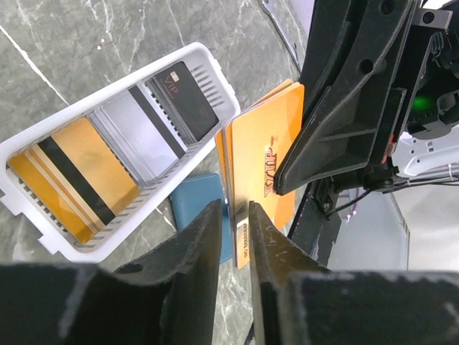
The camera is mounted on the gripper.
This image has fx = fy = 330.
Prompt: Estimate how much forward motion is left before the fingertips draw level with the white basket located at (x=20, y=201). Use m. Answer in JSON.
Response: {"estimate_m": 0.035}

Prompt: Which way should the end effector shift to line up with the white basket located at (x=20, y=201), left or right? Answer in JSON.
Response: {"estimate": "left"}

